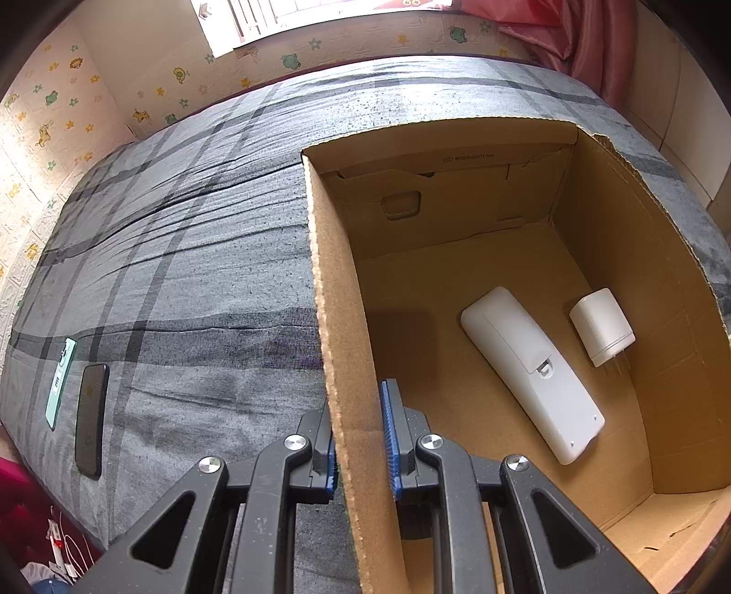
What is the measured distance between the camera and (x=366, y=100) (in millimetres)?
434

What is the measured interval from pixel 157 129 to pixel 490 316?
1.736 m

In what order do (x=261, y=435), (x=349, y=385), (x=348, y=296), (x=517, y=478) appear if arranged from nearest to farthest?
(x=517, y=478), (x=349, y=385), (x=348, y=296), (x=261, y=435)

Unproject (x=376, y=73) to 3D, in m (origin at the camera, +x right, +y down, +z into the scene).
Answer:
(0.040, -0.599, 0.503)

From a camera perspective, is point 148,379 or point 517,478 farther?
point 148,379

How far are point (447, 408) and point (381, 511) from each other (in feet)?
0.348

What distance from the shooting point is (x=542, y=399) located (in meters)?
0.147

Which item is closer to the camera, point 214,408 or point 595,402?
point 595,402

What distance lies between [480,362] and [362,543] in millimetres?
152

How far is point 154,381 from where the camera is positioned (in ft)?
0.746

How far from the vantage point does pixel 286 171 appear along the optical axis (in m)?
0.352

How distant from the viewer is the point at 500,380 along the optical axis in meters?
0.175

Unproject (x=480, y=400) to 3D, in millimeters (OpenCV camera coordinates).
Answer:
(81, 57, 172)

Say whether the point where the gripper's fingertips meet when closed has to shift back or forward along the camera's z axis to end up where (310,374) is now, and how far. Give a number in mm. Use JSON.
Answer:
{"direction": "forward", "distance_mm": 75}

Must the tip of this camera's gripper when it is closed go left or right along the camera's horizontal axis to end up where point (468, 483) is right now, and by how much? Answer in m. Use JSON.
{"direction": "right", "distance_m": 0.029}

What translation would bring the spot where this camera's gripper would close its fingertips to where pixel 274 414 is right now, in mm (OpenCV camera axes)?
(-64, 38, 63)

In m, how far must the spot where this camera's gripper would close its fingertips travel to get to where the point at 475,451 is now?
0.096

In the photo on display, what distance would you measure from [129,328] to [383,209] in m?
0.332

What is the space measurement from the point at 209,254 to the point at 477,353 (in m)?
0.307

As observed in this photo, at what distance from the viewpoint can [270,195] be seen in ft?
1.081

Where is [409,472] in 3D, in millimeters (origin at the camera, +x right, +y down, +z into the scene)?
(14, 46, 73)

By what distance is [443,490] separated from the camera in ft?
0.196

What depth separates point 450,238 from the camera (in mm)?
230

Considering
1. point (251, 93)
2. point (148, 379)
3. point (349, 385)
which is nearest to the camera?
point (349, 385)

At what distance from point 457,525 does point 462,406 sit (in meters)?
0.134

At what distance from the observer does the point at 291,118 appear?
1.498 feet

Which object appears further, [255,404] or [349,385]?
[255,404]
